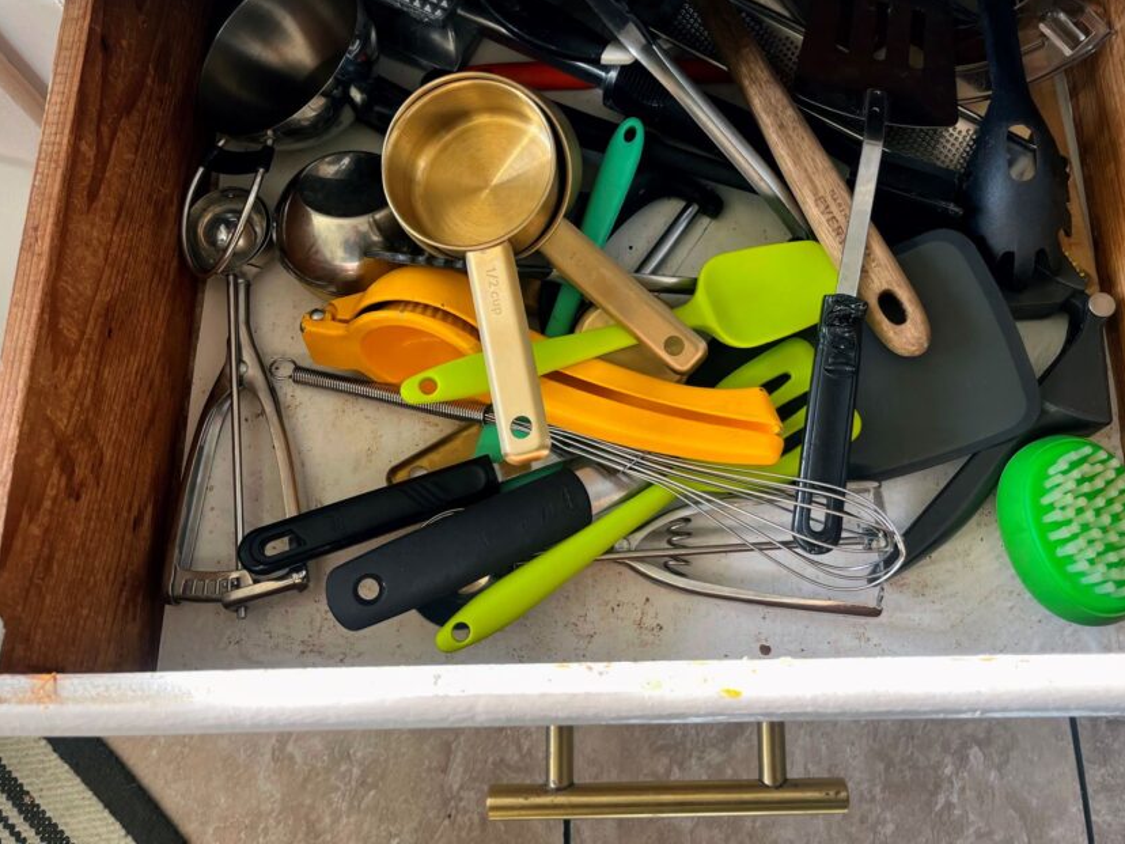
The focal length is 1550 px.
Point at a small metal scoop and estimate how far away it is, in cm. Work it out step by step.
Location: (224, 400)
Edge pixels: (224, 605), (233, 188)
Span in pixels = √((233 − 224)² + (605 − 188)²) = 417 px
Physical span ≈ 17.3 cm
Distance from the camera = focal length × physical span / span in pixels = 1550 × 17.3 / 417 = 64.3 cm
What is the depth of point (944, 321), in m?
0.619
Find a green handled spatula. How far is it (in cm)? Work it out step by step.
Location: (715, 310)
Edge pixels: (406, 397), (836, 272)
Span in pixels = √((836 − 406)² + (397 − 272)²) = 448 px
Physical span ≈ 17.9 cm
Distance from the camera = focal length × physical span / span in pixels = 1550 × 17.9 / 448 = 61.9 cm
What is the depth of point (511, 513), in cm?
58.5
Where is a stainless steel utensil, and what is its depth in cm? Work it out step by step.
Location: (704, 492)
Edge pixels: (281, 359), (904, 559)
Span in pixels = √((904 − 281)² + (559 − 359)²) = 654 px
Physical span ≈ 25.9 cm
Distance from the camera = focal length × physical span / span in pixels = 1550 × 25.9 / 654 = 61.4 cm
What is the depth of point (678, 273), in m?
0.665
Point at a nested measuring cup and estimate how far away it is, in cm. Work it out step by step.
Location: (480, 219)
Edge pixels: (453, 83), (530, 458)
Span in pixels = √((530 − 453)² + (458 − 83)²) = 383 px
Physical span ≈ 14.6 cm
Distance from the camera = focal length × physical span / span in pixels = 1550 × 14.6 / 383 = 59.1 cm
